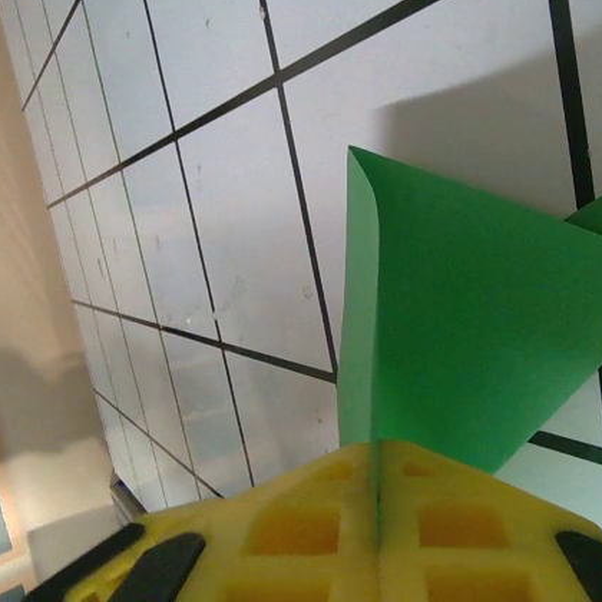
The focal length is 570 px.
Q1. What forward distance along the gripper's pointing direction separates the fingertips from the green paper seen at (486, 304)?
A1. 2.6 cm

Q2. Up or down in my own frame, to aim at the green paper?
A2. up

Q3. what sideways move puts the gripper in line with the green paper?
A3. right by 2.1 cm

